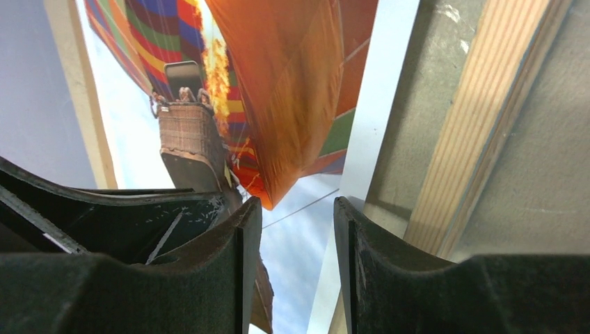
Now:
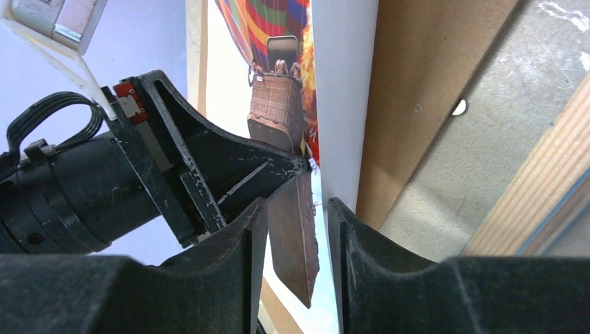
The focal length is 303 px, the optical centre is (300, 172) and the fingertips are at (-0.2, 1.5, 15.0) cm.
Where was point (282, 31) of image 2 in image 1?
[179, 57]
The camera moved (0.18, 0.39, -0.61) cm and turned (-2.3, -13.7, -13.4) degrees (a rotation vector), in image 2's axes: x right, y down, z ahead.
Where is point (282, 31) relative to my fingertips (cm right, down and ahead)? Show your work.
In image 1: (179, 57)
Lens distortion: small
Corrected for the turn = (179, 57) rotated by (2.3, 13.7, 13.4) degrees = (285, 33)
Shift in x = 285 − 282 = 3 px, too small to triangulate
Estimated depth ≈ 22.3 cm
Right of the camera = (x − centre x) × depth / focal length = (282 − 300) × 22.3 / 303 = -1.3 cm
Down from the camera = (y − centre y) × depth / focal length = (31 − 172) × 22.3 / 303 = -10.4 cm
Offset = (right, down, depth) − fingertips = (-1.3, -10.4, 22.3) − (-0.2, 1.5, 15.0) = (-1.1, -11.9, 7.3) cm
Between the fingers? no
